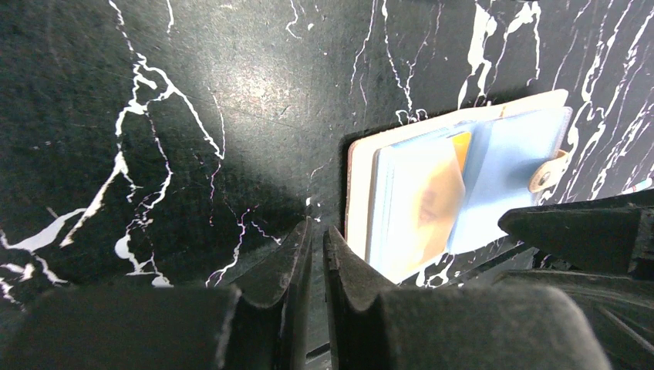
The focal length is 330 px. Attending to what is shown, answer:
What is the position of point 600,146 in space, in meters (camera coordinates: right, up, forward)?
(0.260, 0.039, 0.306)

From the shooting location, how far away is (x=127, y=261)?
0.121 metres

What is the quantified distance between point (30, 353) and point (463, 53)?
0.181 metres

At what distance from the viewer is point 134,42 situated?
9.3 cm

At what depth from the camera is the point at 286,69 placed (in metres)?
0.119

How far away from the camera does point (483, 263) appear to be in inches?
11.40

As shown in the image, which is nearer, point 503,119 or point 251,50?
point 251,50

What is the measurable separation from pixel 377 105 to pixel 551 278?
102 mm

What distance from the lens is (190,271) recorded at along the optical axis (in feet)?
0.451

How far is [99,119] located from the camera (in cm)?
9.7

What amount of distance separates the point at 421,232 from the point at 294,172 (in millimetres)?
93

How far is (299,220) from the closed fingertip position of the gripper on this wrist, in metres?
0.010

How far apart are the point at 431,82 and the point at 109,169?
5.44 inches

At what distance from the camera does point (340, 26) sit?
12.2 cm

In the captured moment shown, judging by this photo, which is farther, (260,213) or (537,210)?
(537,210)

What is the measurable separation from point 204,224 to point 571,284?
0.479 ft

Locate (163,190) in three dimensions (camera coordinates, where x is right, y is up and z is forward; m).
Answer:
(-0.055, -0.001, 0.116)

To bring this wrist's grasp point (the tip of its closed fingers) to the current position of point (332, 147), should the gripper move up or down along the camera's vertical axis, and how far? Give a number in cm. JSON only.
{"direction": "up", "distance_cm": 3.5}

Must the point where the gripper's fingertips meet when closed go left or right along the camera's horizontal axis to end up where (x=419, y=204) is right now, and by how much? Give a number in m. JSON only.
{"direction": "right", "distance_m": 0.056}

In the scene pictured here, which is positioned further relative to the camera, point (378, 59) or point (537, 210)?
point (537, 210)

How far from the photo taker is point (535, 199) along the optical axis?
23.9 cm

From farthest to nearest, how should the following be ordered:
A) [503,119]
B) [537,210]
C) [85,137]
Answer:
[503,119] > [537,210] > [85,137]

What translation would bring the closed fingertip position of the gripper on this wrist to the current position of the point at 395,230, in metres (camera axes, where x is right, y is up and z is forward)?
(0.042, -0.005, 0.030)

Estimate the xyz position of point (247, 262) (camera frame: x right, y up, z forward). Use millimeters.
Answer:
(-33, -34, 151)

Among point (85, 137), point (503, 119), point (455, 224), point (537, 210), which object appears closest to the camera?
point (85, 137)

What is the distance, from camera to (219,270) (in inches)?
5.70

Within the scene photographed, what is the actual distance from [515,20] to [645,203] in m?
0.105
